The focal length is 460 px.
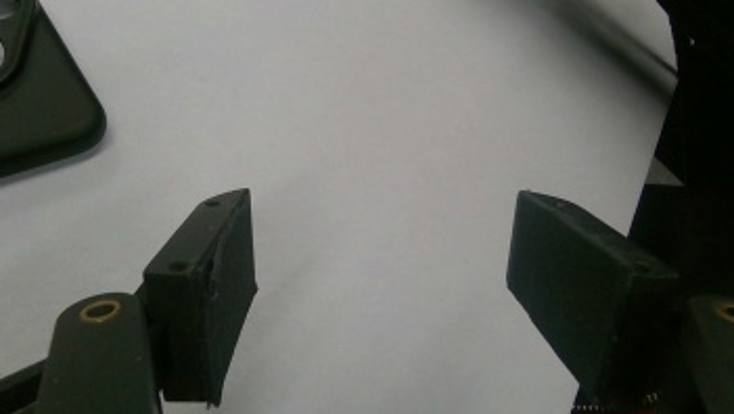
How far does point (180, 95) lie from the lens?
7.01 inches

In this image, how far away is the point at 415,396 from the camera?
0.530ft

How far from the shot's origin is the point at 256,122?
188 millimetres

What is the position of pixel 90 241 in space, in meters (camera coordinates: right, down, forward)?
(-0.088, 0.011, 0.138)

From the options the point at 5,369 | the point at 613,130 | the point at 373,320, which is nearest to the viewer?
the point at 5,369

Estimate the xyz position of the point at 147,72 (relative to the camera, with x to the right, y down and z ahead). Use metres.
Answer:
(-0.088, -0.054, 0.176)

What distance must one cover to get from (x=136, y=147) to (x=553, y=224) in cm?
14.0

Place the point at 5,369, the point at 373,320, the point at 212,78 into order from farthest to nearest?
the point at 212,78
the point at 373,320
the point at 5,369

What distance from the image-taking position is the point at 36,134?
0.447 ft

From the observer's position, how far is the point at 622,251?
7.6 centimetres

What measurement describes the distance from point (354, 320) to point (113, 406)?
4.75 inches

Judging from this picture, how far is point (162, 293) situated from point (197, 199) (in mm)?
98

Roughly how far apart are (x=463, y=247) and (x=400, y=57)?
11.1cm

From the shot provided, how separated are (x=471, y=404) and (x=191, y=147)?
0.469 ft

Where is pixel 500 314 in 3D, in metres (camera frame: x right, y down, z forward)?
(0.057, 0.046, 0.196)

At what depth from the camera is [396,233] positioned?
192 mm

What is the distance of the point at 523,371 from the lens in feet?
0.61

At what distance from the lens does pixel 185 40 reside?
0.19 metres

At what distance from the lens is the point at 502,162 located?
0.24 meters

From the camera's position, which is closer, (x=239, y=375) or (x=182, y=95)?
(x=239, y=375)

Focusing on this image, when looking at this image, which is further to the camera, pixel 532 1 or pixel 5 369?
pixel 532 1

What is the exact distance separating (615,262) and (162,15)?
198 mm

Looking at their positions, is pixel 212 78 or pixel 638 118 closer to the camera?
pixel 212 78
